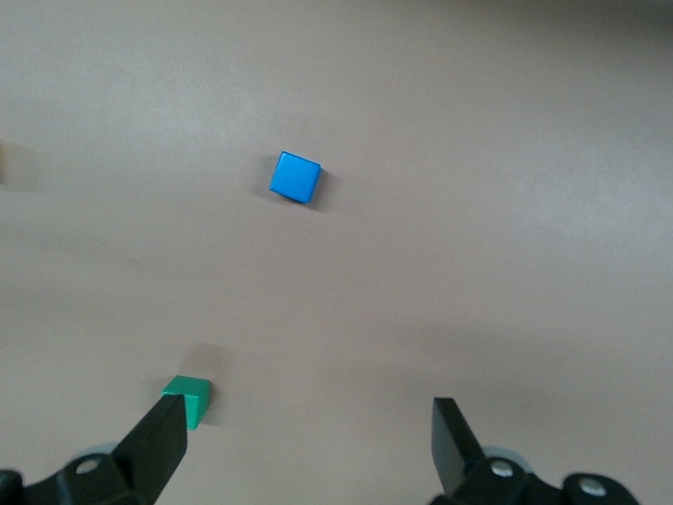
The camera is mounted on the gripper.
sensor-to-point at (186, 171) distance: 56 centimetres
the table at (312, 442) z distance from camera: 61 centimetres
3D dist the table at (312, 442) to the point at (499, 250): 38 centimetres
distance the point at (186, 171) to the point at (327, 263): 22 centimetres
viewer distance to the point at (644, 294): 58 centimetres
